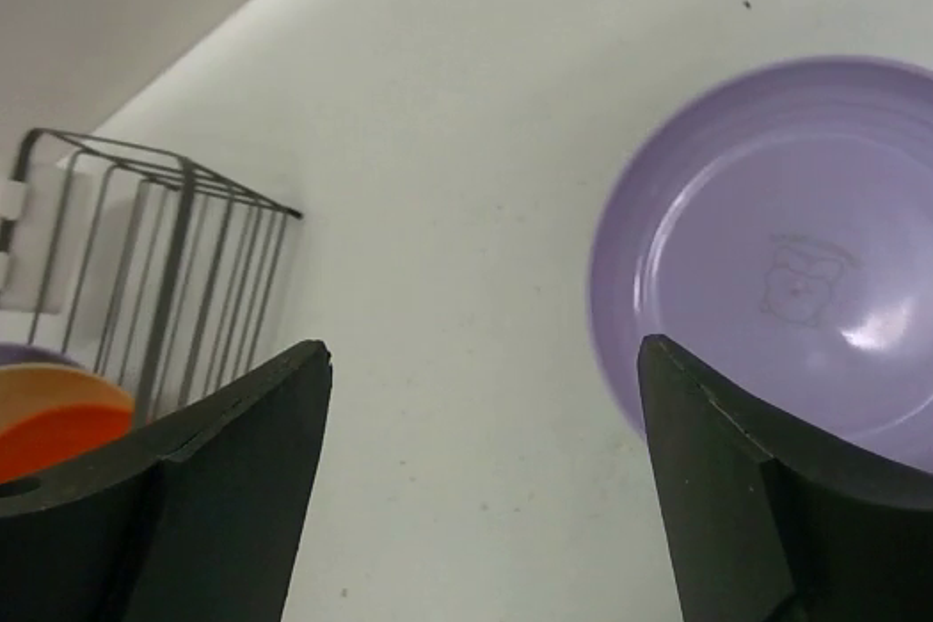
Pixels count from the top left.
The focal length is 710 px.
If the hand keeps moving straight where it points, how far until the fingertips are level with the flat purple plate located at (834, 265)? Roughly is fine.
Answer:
116 millimetres
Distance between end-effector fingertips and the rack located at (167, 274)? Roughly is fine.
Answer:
341 millimetres
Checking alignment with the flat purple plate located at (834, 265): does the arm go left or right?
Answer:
right
